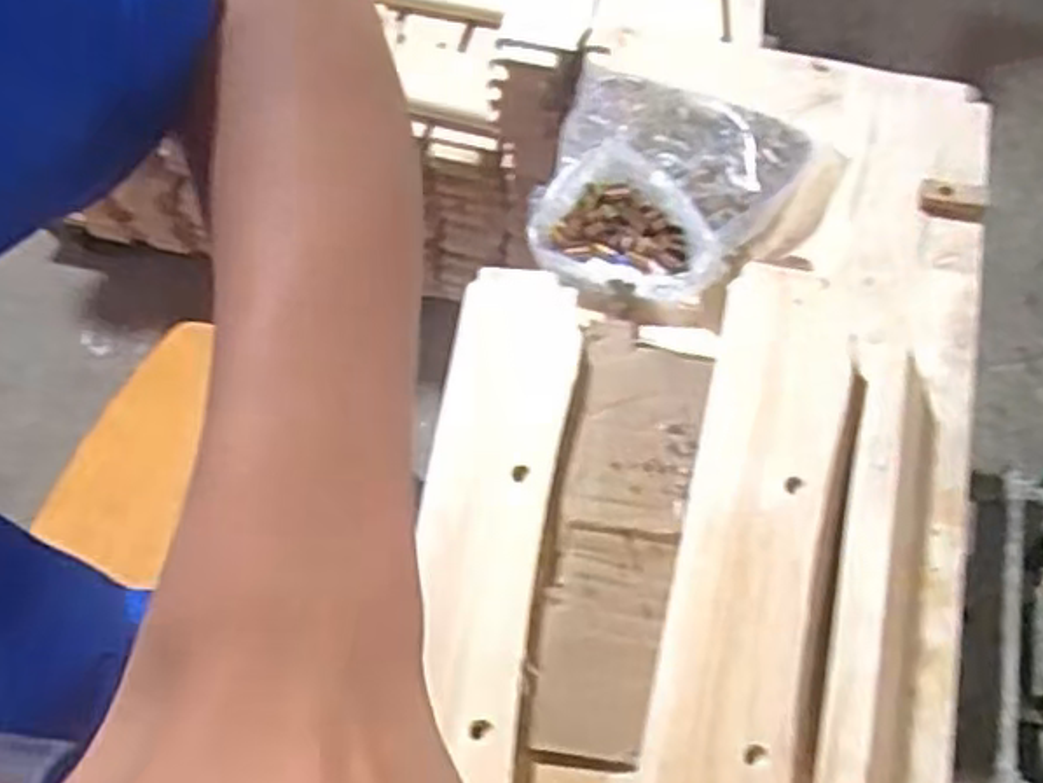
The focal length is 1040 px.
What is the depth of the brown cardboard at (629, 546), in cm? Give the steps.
Edge pixels: (649, 348), (570, 763)
Real size ≈ 27.7 cm
Apparent size = √((649 - 570)² + (763 - 348)²) = 422 px
Distance = focal length · real size / apparent size = 1040 · 27.7 / 422 = 68.3 cm
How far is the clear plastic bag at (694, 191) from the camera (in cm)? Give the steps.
Edge pixels: (561, 126), (817, 223)
Real size ≈ 21.1 cm
Apparent size = √((817 - 561)² + (223 - 126)²) = 274 px
Distance = focal length · real size / apparent size = 1040 · 21.1 / 274 = 80.1 cm
